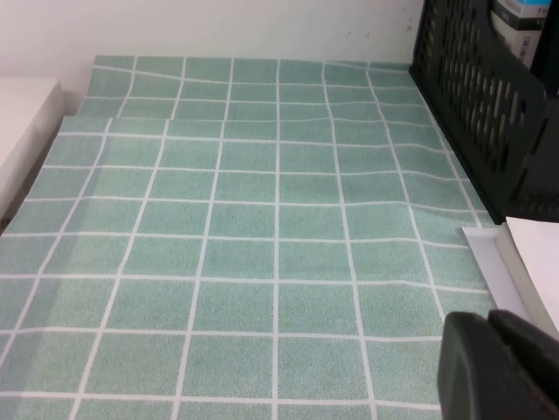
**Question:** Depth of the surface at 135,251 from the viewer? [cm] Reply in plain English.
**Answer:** It's roughly 36.2 cm from the lens.

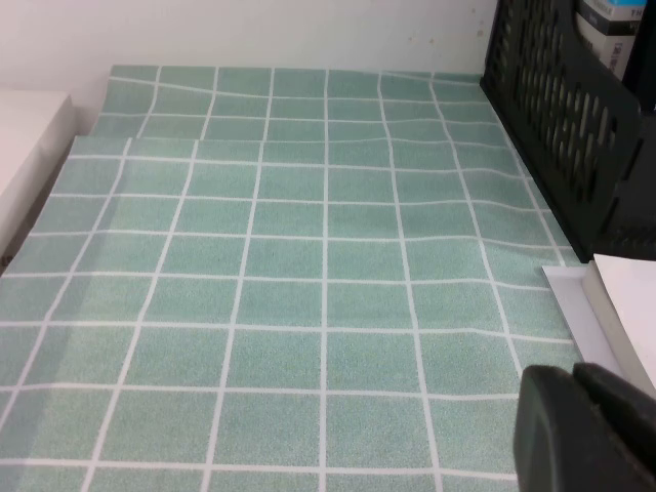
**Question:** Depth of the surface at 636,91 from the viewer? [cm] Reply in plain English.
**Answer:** It's roughly 38.7 cm from the lens.

